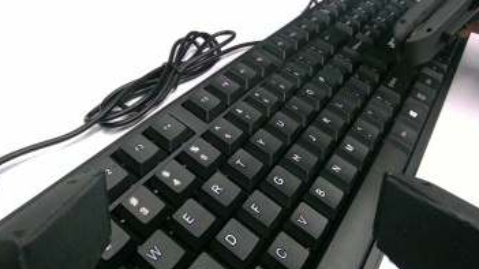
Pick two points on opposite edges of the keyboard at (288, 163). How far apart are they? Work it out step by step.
Actual span ≈ 17.8 cm
Edge pixels: (85, 163), (418, 163)
Span in the image = 418 - 85 = 333 px
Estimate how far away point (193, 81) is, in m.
0.208
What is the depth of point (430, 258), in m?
0.070
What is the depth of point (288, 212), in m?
0.138
